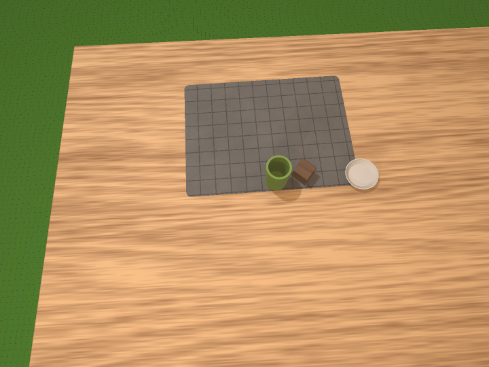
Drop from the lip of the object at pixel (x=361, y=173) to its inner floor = 8 mm
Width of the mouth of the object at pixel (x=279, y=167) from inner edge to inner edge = 35 mm
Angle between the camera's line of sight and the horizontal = 71 deg
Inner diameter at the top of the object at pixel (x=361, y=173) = 57 mm
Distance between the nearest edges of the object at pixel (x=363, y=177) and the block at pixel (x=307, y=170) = 55 mm
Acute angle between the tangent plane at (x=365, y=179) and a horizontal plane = 0 deg
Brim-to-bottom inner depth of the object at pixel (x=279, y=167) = 58 mm
